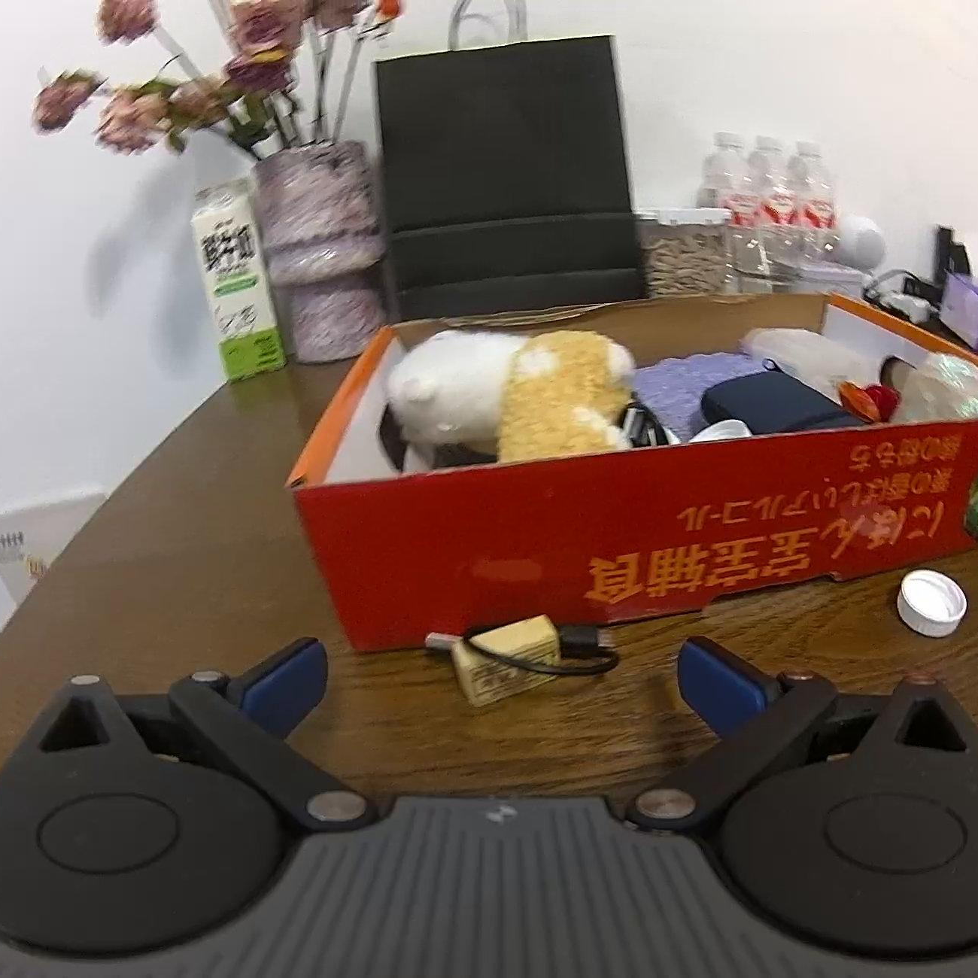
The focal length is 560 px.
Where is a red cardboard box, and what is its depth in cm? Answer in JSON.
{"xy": [643, 531], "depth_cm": 17.1}
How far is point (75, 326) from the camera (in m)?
0.627
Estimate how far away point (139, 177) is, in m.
0.539
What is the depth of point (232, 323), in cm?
56.1
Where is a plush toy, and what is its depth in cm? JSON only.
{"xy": [543, 395], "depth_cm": 23.3}
